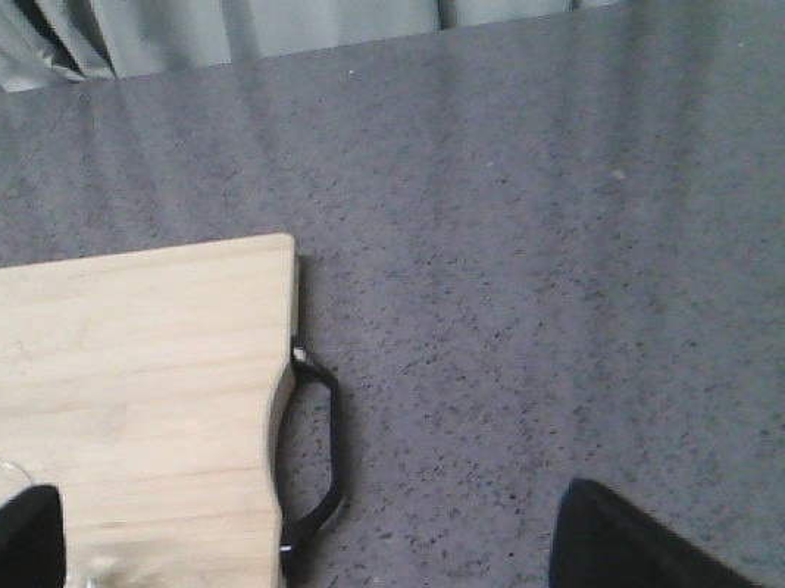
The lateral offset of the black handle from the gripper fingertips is 0.6 cm to the left.
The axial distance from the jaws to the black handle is 10.6 cm.
